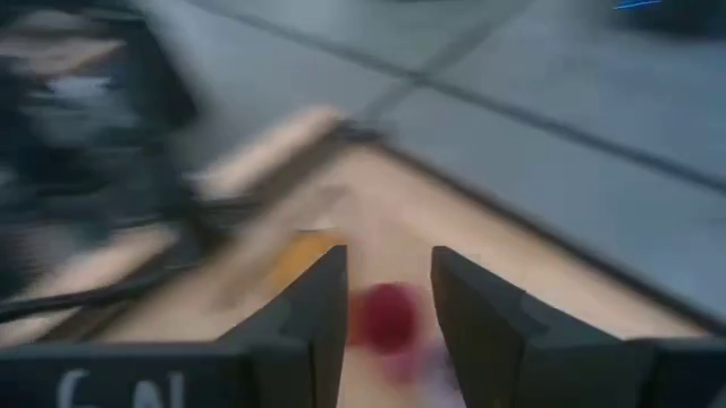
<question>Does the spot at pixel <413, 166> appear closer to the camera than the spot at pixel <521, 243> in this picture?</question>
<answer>No.</answer>
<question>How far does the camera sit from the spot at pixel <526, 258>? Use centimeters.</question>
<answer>57.0 cm.</answer>
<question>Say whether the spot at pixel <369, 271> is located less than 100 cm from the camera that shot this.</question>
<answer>Yes.</answer>
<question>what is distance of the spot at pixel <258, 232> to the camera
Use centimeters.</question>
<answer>67.8 cm.</answer>
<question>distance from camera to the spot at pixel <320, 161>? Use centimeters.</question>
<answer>76.6 cm.</answer>
